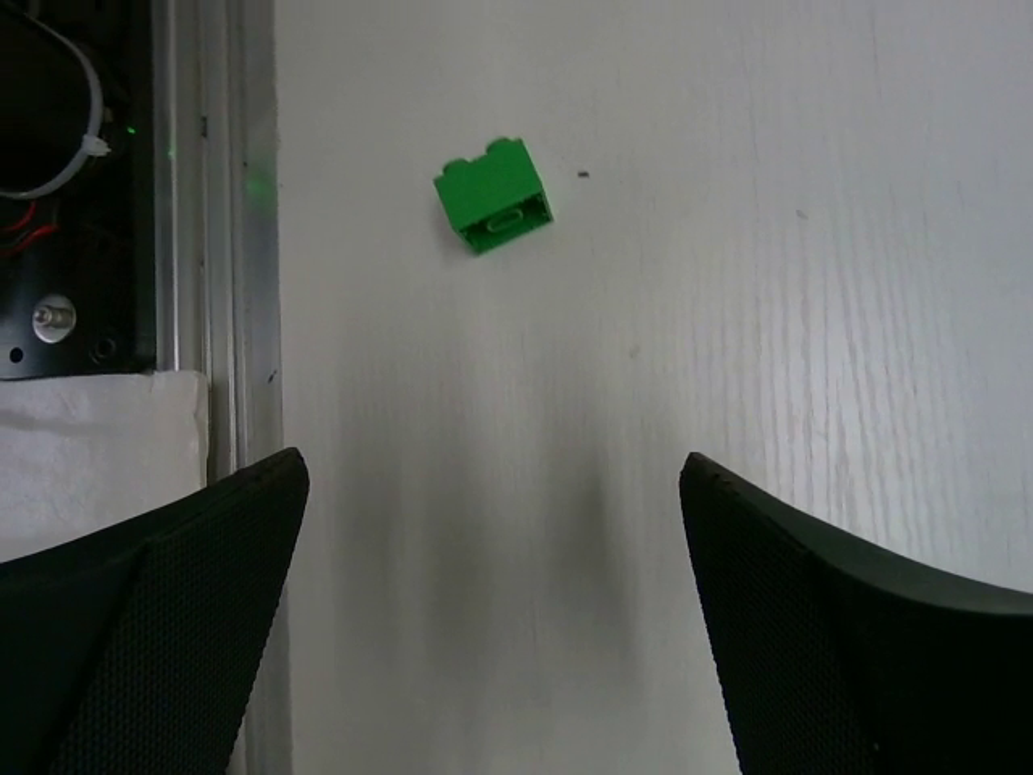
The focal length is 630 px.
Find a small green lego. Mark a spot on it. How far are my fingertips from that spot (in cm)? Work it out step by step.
Where the fingertips would meet: at (490, 467), depth ≈ 14.9 cm
Small green lego: at (493, 194), depth ≈ 20.0 cm
Ahead = object depth - fingertip depth = 20.0 - 14.9 = 5.1 cm
Right of the fingertips ≈ -0.1 cm
Down from the fingertips ≈ -8.1 cm
Distance = √(ahead² + right² + down²) = √(5.1² + (-0.1)² + (-8.1)²) = 9.6 cm
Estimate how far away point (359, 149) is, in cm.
24.2
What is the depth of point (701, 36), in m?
0.223
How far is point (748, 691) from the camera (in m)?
0.106
